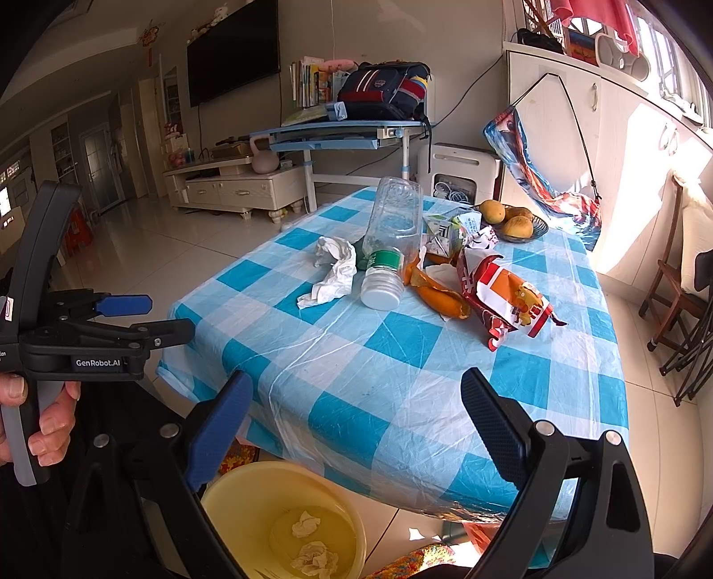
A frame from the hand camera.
depth order the small carton at 444,232 vs the red snack wrapper at 508,299 - farther: the small carton
3D distance between the yellow bin at 276,521 and the small carton at 444,232: 583 mm
estimated depth of the yellow bin at 276,521: 388 mm
